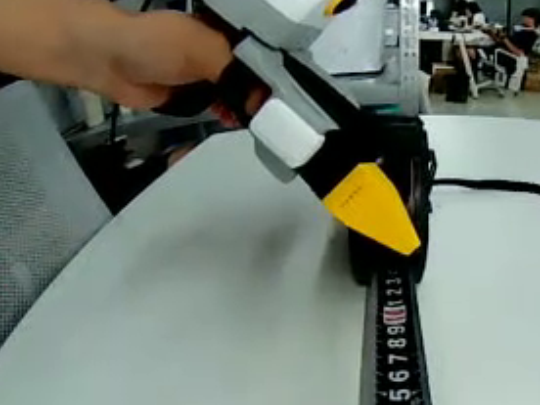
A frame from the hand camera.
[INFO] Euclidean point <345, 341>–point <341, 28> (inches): 43.8
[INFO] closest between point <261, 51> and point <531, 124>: point <261, 51>
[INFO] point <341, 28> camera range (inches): 44.5
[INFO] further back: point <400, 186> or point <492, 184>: point <492, 184>
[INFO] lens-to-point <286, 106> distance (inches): 7.8
